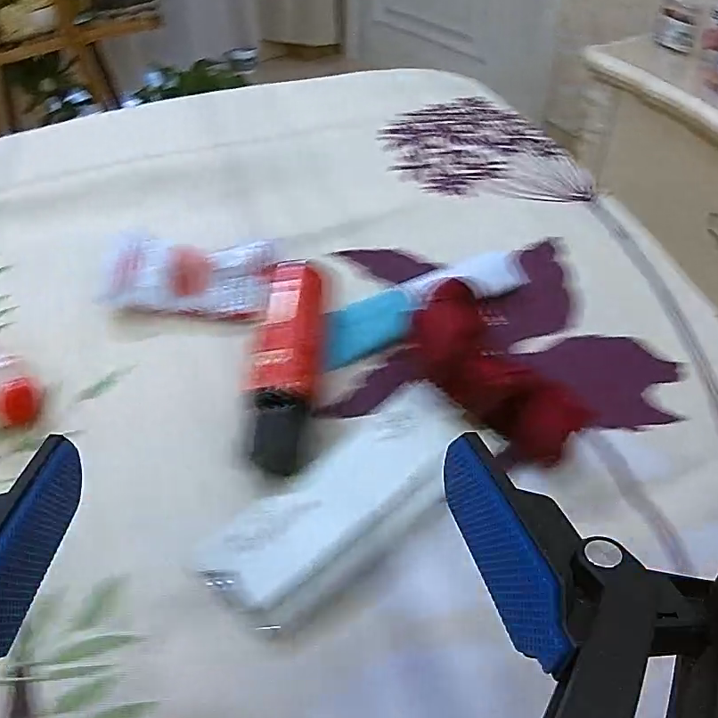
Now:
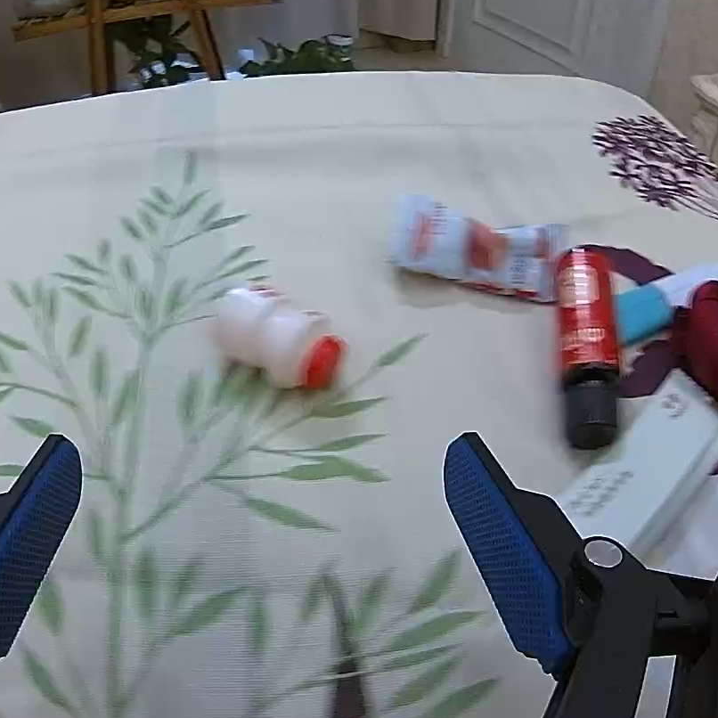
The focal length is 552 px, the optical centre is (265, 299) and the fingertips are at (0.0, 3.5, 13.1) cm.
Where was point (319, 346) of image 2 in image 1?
[9, 388]
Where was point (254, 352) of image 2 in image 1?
out of view
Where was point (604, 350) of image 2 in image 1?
[288, 372]
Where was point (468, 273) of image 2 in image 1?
[172, 301]
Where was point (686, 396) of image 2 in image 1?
[421, 412]
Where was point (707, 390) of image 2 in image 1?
[458, 402]
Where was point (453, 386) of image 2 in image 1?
[153, 416]
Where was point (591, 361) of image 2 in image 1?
[267, 386]
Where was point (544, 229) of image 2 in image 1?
[264, 245]
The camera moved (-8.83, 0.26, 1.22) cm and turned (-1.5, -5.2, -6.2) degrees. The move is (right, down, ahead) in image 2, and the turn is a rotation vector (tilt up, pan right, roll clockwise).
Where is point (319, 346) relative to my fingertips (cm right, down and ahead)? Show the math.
Match in image 1: (9, 388)
Lens distortion: too large to triangulate
Depth ~ 16.3 cm
Right of the camera = (x - centre x) * depth / focal length = (319 - 265) * 16.3 / 552 = 1.6 cm
Down from the camera = (y - centre y) * depth / focal length = (346 - 299) * 16.3 / 552 = 1.4 cm
From the fingertips = (right, down, depth) - fingertips = (1.6, 1.4, 16.3) - (0.0, 3.5, 13.1) = (1.6, -2.1, 3.2) cm
Would the fingertips close on that exact spot? no
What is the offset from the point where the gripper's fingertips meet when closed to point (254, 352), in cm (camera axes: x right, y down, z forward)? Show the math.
Match in image 1: out of view, so can't triangulate
Depth ~ 16.7 cm
Right of the camera = (x - centre x) * depth / focal length = (254 - 265) * 16.7 / 552 = -0.3 cm
Down from the camera = (y - centre y) * depth / focal length = (352 - 299) * 16.7 / 552 = 1.6 cm
From the fingertips = (right, down, depth) - fingertips = (-0.3, 1.6, 16.7) - (0.0, 3.5, 13.1) = (-0.3, -1.9, 3.6) cm
Would the fingertips close on that exact spot? no
